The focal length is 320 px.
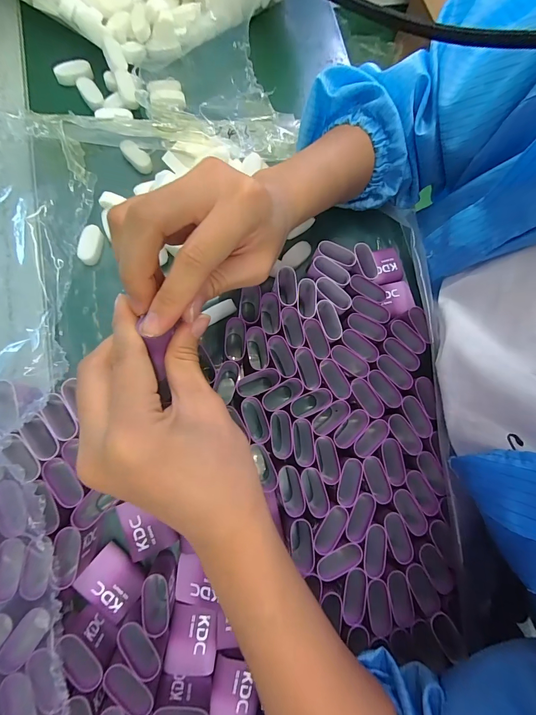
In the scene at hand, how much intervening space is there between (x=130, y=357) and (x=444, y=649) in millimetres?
288

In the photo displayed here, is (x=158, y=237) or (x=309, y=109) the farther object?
(x=309, y=109)

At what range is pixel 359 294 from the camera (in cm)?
26.8

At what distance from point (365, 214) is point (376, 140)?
72 millimetres

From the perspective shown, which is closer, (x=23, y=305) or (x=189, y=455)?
(x=189, y=455)

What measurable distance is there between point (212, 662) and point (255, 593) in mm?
129

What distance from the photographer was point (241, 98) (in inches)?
11.79

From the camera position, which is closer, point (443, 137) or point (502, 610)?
point (502, 610)

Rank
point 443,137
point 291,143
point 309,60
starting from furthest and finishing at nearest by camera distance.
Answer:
point 309,60, point 291,143, point 443,137

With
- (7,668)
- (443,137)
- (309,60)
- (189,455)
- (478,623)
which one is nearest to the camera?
(189,455)

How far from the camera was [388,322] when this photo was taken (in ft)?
0.874

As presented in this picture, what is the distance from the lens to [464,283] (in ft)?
0.833

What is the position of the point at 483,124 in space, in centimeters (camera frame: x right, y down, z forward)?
(15.2, -16.4, 22.5)

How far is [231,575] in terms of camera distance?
0.153 metres

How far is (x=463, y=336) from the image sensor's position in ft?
0.755

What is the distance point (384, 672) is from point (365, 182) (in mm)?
362

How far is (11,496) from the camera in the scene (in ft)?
0.665

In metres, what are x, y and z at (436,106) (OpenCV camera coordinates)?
(0.130, -0.193, 0.246)

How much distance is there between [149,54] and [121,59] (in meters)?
0.042

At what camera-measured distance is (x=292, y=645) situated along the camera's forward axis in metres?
0.146

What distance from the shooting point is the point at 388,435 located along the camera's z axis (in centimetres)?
24.6

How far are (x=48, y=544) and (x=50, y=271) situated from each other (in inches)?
8.25

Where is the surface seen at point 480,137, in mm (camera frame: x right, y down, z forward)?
(155, -160, 233)
